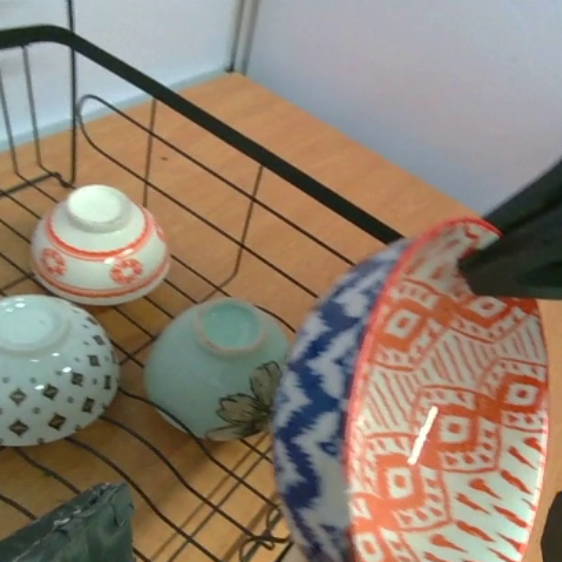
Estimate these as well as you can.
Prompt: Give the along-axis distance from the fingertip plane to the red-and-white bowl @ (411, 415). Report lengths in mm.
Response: about 89 millimetres

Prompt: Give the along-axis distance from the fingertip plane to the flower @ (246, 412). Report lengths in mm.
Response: about 250 millimetres

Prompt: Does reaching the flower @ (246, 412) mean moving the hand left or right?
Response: left

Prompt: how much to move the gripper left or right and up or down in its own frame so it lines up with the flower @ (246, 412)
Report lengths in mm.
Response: left 69 millimetres / down 154 millimetres

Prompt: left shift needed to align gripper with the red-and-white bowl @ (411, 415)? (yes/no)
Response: no

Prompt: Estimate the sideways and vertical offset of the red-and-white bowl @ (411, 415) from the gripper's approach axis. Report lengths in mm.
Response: right 25 millimetres / down 41 millimetres

